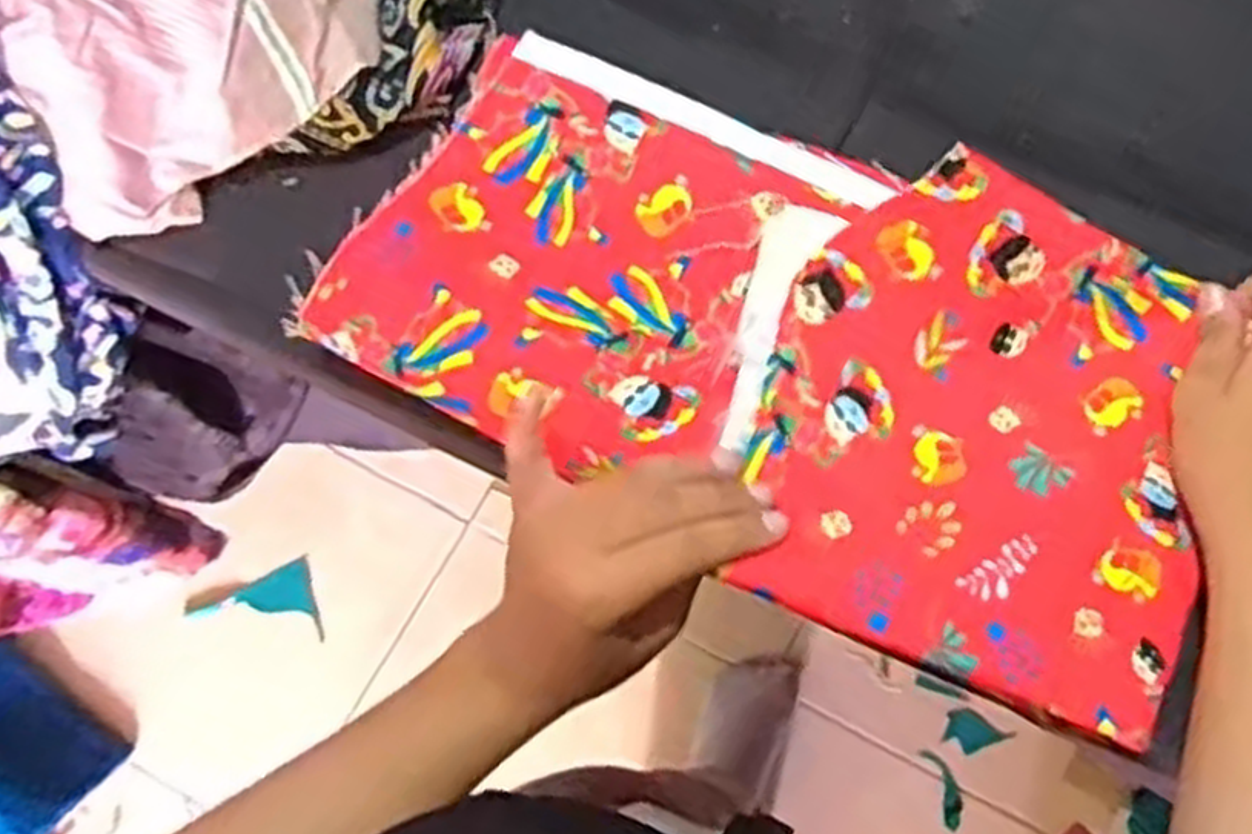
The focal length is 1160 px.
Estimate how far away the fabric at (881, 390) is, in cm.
47.6
